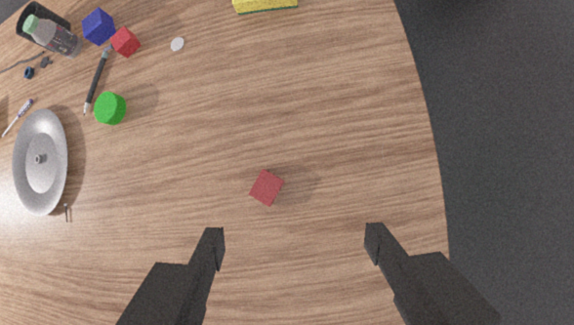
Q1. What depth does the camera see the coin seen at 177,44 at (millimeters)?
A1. about 385 mm

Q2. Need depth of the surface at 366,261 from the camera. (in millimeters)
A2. about 342 mm

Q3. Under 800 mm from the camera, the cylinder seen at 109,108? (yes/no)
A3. yes

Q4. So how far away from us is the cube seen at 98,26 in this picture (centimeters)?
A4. about 36.4 cm

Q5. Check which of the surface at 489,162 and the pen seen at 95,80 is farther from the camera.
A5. the surface at 489,162

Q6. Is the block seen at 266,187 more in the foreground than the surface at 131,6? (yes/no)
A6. yes

